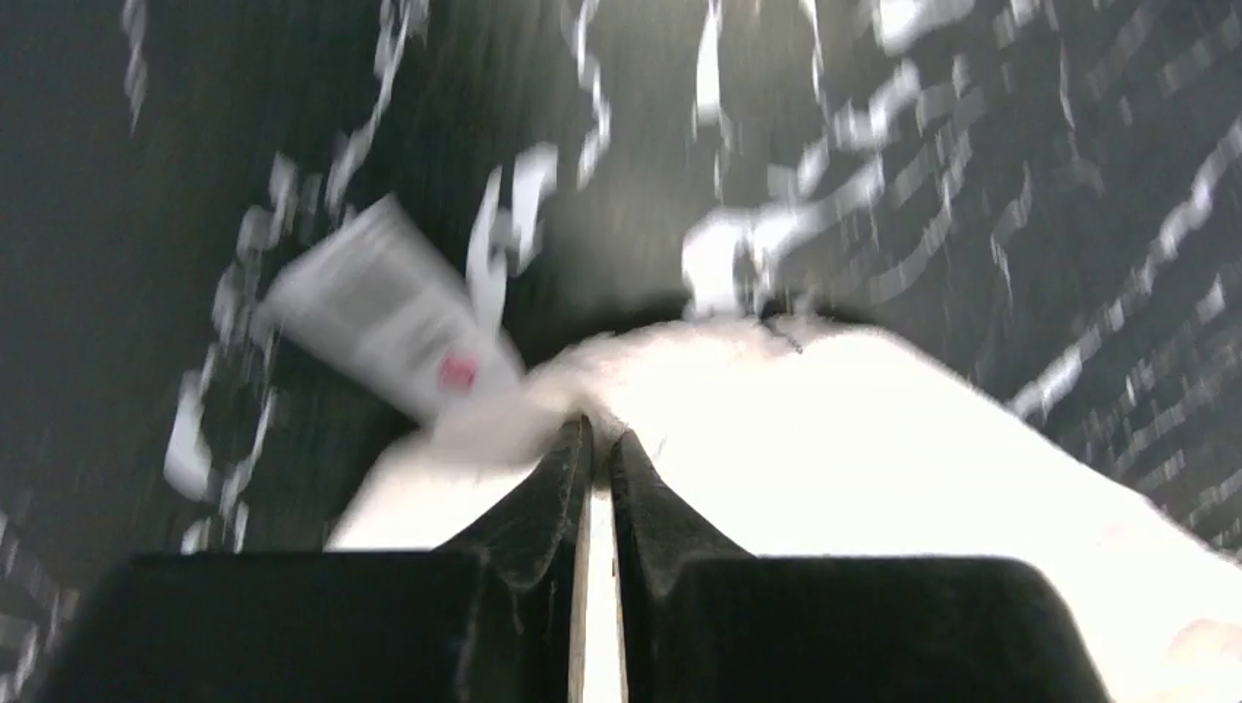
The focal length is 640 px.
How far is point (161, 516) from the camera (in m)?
0.15
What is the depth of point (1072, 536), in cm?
24.1
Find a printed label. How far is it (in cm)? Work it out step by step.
Pixel: (388, 317)
Edges: (316, 244), (448, 409)
Apparent span = √((448 − 316)² + (409 − 244)²) = 211 px
True span ≈ 4.7 cm
Depth = focal length × true span / apparent span = 640 × 4.7 / 211 = 14.3 cm
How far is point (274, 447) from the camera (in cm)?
14.7
